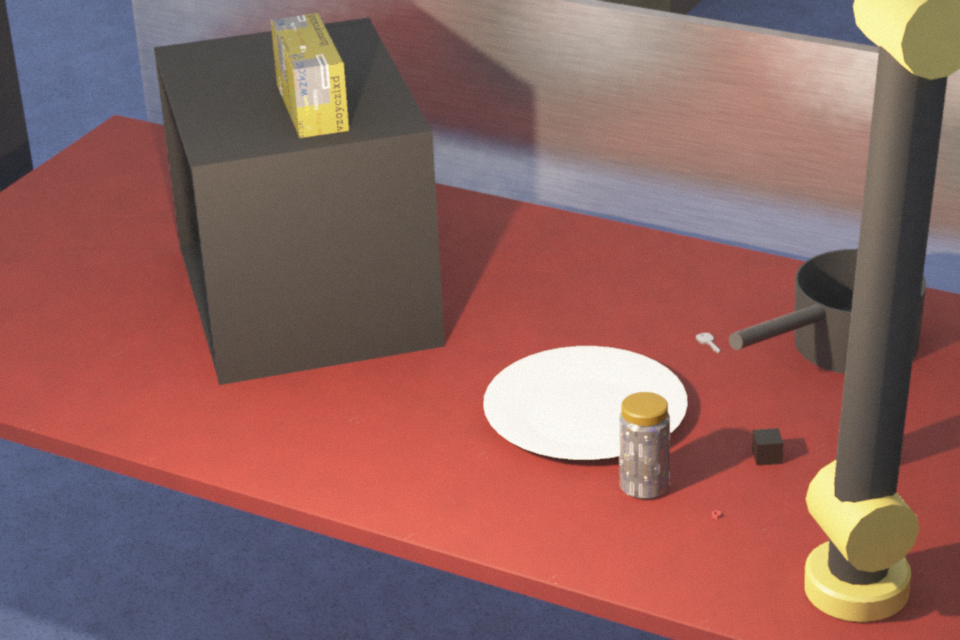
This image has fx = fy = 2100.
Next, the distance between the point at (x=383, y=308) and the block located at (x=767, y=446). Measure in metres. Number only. 0.55
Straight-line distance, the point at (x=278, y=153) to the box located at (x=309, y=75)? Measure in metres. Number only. 0.11
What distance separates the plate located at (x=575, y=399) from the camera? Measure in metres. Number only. 2.72
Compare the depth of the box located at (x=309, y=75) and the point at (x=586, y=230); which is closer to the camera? box located at (x=309, y=75)
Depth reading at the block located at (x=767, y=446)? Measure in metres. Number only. 2.57
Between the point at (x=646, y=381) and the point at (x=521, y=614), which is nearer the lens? point at (x=646, y=381)
